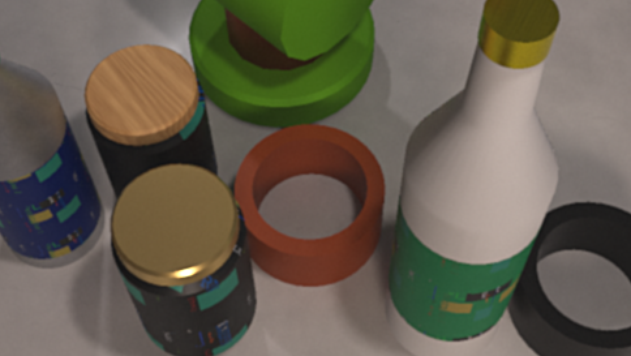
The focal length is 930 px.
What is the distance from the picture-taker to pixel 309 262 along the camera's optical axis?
59.9 cm

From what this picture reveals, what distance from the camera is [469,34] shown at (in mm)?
740

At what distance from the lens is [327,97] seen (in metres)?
0.674

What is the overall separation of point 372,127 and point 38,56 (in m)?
0.270

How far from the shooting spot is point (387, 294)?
0.597 meters

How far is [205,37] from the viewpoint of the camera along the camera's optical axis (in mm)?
696

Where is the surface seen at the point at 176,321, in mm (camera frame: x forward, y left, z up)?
(547, 80, -83)

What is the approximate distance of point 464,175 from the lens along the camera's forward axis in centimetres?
42.9

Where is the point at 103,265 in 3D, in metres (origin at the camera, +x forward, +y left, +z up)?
(0.642, 0.145, -0.059)

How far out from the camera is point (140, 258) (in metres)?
0.504

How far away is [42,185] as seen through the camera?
556 mm

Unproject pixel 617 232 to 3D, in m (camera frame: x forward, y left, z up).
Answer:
(0.609, -0.196, -0.035)

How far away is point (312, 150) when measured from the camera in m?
0.648
